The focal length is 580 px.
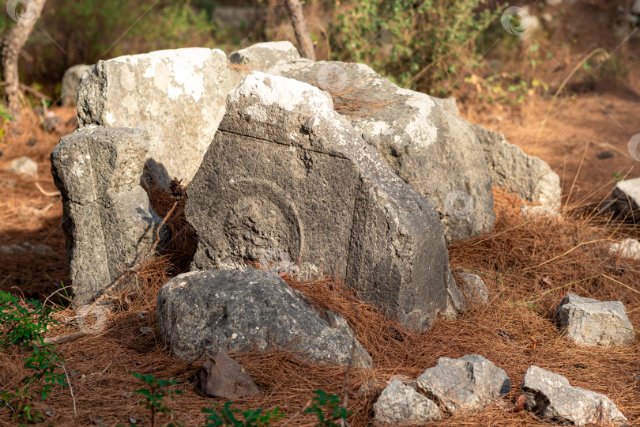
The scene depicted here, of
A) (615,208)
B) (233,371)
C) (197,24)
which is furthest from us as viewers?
(197,24)

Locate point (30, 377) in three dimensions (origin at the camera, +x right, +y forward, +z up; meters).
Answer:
(-1.19, 2.39, -0.67)

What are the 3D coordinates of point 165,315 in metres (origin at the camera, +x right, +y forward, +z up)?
(-0.70, 2.62, -0.46)

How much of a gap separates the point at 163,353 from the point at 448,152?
2114mm

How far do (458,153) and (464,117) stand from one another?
3380 millimetres

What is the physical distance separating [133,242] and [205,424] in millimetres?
1481

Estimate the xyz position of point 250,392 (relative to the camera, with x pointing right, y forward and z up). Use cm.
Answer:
(-28, 234, -72)

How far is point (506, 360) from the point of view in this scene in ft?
9.29

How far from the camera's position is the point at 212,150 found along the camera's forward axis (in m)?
3.05

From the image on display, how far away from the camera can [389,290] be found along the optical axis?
9.24ft

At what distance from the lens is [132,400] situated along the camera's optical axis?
234cm

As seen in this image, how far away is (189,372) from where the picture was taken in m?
2.48

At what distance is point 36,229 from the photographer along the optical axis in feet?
17.6

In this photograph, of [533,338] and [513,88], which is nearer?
[533,338]

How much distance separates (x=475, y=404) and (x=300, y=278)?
3.49 feet

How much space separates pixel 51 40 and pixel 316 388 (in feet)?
24.7

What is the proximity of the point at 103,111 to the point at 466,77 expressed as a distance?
4685 mm

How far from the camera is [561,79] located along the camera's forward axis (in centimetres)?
813

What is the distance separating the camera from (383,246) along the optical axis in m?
2.77

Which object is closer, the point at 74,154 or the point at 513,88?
the point at 74,154

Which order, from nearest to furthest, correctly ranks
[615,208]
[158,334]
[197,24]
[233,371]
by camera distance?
[233,371] < [158,334] < [615,208] < [197,24]

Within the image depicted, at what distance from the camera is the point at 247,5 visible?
1219 cm

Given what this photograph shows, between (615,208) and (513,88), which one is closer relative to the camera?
(615,208)
